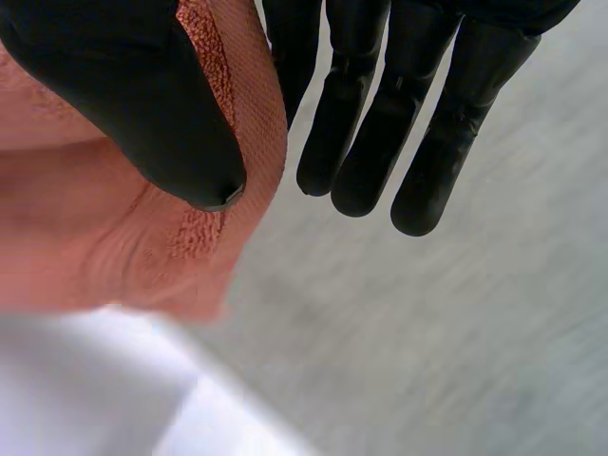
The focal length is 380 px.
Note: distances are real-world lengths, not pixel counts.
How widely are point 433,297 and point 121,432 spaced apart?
1.407ft

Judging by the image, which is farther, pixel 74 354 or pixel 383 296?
pixel 383 296

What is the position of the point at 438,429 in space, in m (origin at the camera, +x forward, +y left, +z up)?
(0.531, -0.197, -0.293)

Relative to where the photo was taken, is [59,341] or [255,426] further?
[255,426]

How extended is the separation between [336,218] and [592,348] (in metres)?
0.396

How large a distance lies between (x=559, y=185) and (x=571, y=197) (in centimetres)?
2.3

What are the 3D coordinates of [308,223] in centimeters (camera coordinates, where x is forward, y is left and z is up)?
(55.0, -1.1, 0.2)

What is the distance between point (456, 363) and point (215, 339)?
352mm

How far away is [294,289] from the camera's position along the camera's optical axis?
55.1 cm

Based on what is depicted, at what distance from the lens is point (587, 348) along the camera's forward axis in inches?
20.25

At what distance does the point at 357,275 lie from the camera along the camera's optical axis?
0.543m

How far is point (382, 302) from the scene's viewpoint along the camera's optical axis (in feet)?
1.771

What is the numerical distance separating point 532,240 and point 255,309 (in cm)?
40.8

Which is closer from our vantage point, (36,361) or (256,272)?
(36,361)

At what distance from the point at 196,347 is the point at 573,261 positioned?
1.823 ft

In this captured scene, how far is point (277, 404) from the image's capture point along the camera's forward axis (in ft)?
1.808

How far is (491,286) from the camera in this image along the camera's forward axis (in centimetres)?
52.6

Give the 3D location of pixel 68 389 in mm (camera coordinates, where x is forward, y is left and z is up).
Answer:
(408, 255, -182)

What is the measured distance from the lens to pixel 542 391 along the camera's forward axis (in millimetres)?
519

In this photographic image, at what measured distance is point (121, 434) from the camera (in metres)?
0.415

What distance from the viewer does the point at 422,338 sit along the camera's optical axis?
53.4 centimetres
